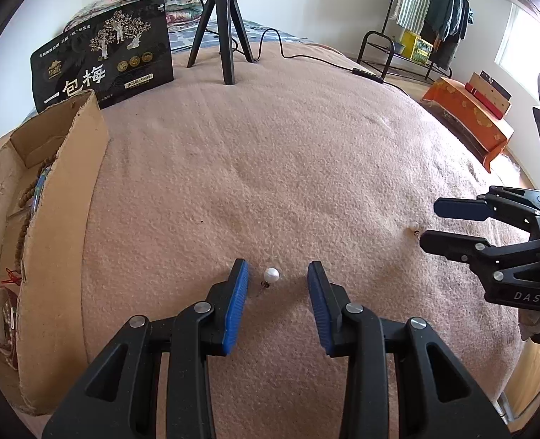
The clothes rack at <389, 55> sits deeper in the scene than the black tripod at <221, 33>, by 36.5 inches.
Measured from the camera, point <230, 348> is 2.6 inches away.
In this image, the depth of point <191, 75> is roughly 11.1 inches.
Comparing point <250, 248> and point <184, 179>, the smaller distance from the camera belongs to point <250, 248>.
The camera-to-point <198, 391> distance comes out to 1.6 inches.
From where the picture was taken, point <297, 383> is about 3.6 inches away.
